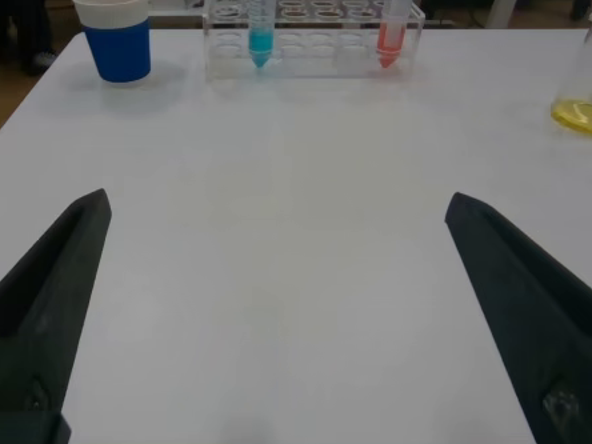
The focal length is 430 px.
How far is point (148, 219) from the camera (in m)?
0.33
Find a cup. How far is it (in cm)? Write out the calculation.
Pixel: (111, 4)
Opposite edges: (85, 34), (148, 33)
Span in pixels = sqrt((148 - 85)^2 + (34 - 33)^2) = 63 px
Actual span ≈ 6.4 cm
Distance = focal length * actual span / span in pixels = 430 * 6.4 / 63 = 43.7 cm
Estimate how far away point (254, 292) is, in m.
0.28
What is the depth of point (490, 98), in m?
0.47
